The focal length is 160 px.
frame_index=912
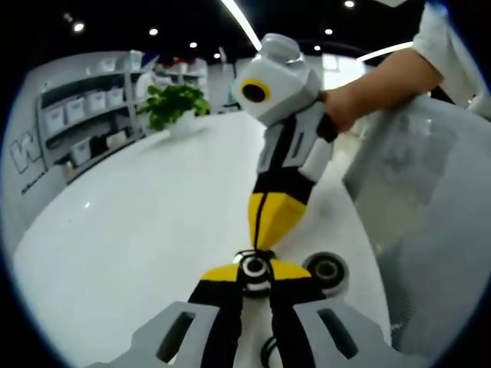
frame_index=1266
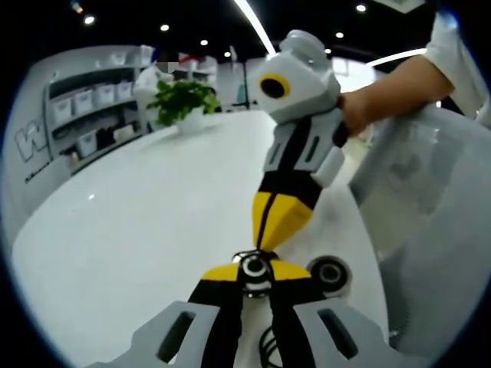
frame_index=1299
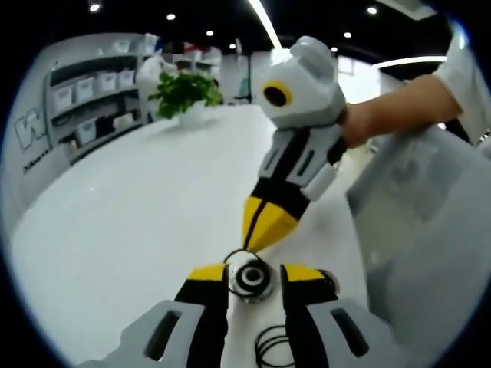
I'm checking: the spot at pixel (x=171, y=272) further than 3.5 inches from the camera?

yes

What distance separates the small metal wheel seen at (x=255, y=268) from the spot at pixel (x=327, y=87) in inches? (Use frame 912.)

My estimate is 206.6 inches.

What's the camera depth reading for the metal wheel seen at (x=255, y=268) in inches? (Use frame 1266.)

4.7 inches.

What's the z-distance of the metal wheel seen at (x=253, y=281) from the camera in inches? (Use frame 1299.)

I'd estimate 4.9 inches.

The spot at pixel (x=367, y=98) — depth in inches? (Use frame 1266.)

5.3 inches from the camera.

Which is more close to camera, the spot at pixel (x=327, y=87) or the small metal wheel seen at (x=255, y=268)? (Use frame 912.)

The small metal wheel seen at (x=255, y=268), it seems.

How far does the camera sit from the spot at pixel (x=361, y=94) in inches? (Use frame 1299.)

Somewhere near 133.2 inches.

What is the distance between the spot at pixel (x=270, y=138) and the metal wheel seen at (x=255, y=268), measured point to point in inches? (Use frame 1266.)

Best guess: 18.9 inches.

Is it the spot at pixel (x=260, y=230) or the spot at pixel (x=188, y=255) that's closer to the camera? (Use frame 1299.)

It's the spot at pixel (x=260, y=230).

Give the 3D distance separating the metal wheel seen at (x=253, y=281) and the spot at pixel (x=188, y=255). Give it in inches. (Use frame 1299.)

Approximately 3.4 inches.

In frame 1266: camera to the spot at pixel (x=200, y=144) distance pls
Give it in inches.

Close to 21.0 inches.

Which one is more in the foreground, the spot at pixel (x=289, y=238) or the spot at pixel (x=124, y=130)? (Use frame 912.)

The spot at pixel (x=289, y=238) is closer to the camera.

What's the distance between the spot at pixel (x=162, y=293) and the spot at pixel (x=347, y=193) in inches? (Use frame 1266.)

Straight line: 11.2 inches.

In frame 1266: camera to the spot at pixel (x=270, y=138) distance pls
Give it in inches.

Maybe 21.1 inches.

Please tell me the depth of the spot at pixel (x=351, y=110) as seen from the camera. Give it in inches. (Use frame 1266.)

It's about 5.2 inches away.

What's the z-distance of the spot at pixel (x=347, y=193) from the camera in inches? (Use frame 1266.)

9.2 inches.

